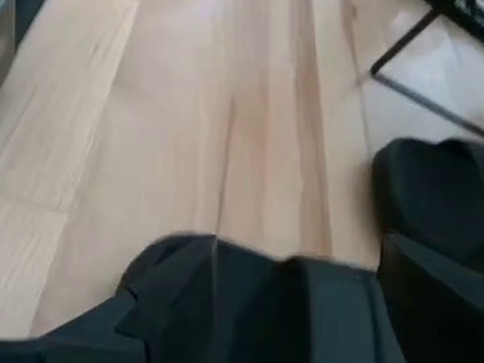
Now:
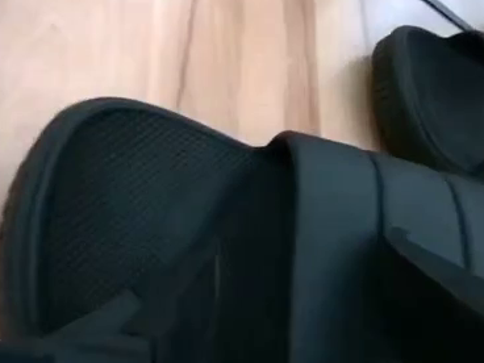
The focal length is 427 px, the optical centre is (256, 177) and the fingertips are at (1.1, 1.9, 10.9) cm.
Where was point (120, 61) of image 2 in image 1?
[176, 193]
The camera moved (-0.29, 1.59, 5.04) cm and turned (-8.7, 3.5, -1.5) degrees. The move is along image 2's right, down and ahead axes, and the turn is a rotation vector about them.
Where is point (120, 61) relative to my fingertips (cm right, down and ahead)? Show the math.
Same point in image 1: (176, 193)
Lens distortion: small
With the camera's turn undone = (176, 193) rotated by (8.7, -3.5, 1.5) degrees = (148, 125)
Shift in y = 125 - 61 = 64 px
Pixels from centre = 125 - 177 = -52 px
Depth = (focal length · move down - pixels from centre · move ahead) / shift = (427 · 1.59 - (-52) · 5.04) / 64 = (678.93 - (-262.08)) / 64 = 941.01 / 64 = 14.7 cm
Right of the camera = (x - centre x) · depth / focal length = (120 - 256) · 14.7 / 427 = -4.7 cm
Down from the camera = (y - centre y) · depth / focal length = (61 - 177) · 14.7 / 427 = -4.0 cm
From the fingertips = (right, down, depth) - fingertips = (-4.7, -4.0, 14.7) - (1.1, 1.9, 10.9) = (-5.8, -5.9, 3.8) cm
Between the fingers? no
